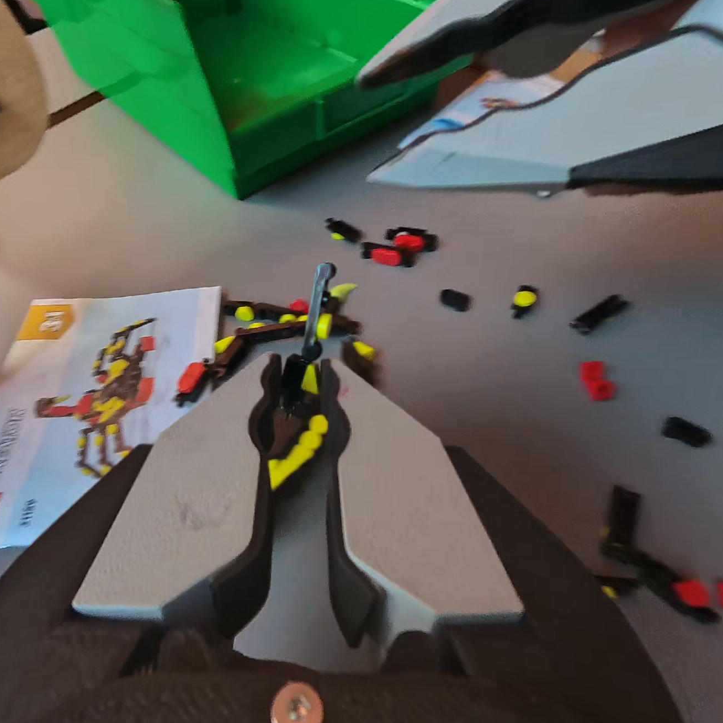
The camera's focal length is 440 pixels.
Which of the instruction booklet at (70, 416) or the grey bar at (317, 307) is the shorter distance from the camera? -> The grey bar.
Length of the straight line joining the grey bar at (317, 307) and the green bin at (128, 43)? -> Roughly 25.3 centimetres.
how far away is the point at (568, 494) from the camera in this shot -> Roughly 18.3 centimetres.
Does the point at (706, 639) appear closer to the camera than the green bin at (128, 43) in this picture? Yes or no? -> Yes.
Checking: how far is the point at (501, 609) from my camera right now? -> Roughly 6.5 centimetres.
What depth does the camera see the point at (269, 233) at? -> Roughly 27.1 centimetres.
